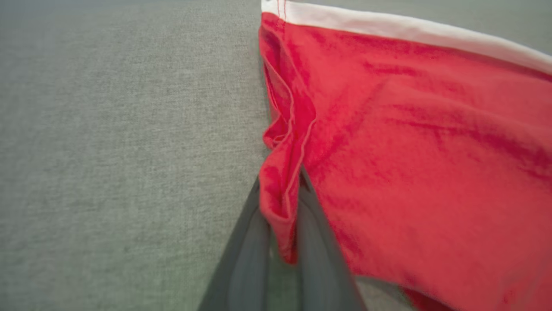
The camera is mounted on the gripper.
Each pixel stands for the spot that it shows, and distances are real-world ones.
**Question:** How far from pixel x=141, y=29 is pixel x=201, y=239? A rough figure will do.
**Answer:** 7 in

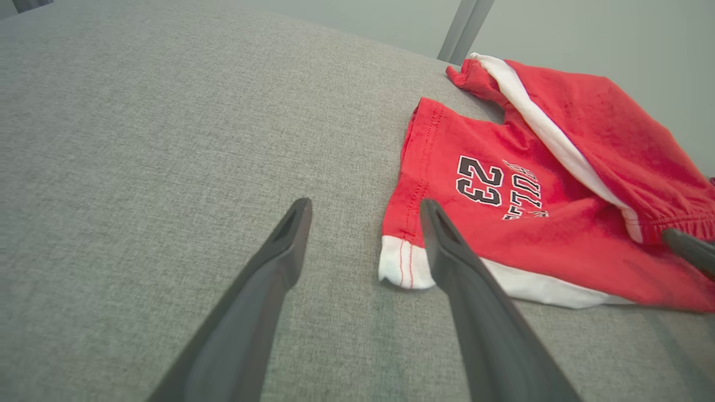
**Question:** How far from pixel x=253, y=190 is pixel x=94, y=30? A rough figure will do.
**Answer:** 9 in

